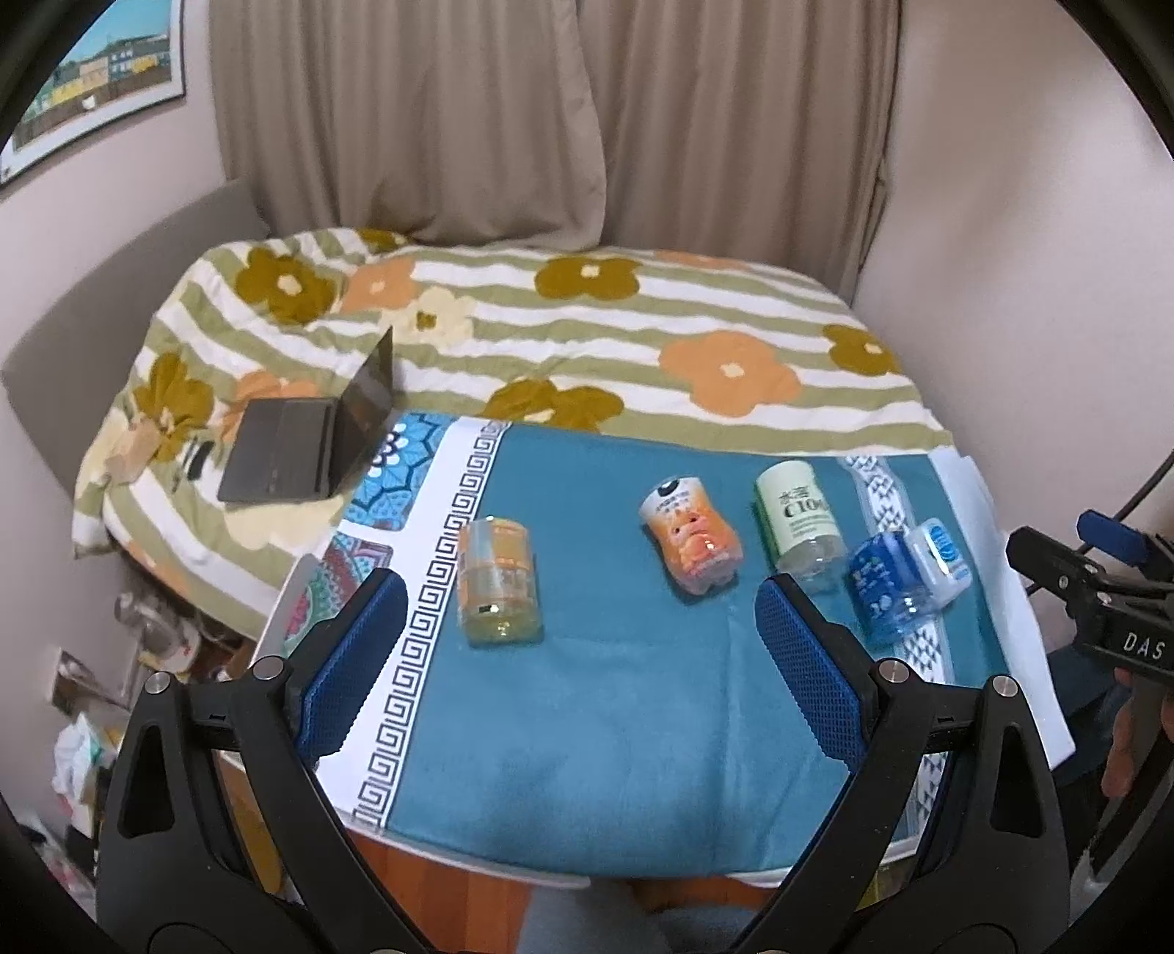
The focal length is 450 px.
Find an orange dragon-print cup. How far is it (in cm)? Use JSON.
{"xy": [698, 544], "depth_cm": 32.2}
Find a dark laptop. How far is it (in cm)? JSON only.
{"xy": [295, 448], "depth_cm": 69.6}
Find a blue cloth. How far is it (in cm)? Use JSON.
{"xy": [642, 743], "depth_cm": 26.8}
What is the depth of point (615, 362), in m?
0.876
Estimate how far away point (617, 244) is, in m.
1.364
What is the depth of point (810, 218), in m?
1.231
